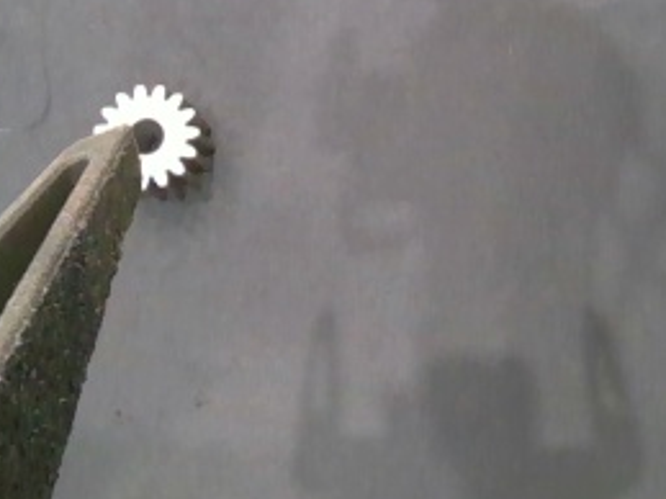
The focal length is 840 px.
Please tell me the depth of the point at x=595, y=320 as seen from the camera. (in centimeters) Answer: 32.8 centimeters
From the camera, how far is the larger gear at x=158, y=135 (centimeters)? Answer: 33.7 centimeters
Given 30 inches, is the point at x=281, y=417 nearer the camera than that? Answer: yes
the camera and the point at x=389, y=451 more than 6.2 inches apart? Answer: yes
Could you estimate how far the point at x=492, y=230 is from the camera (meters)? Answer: 0.336 meters
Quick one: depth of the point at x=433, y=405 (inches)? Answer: 13.1 inches
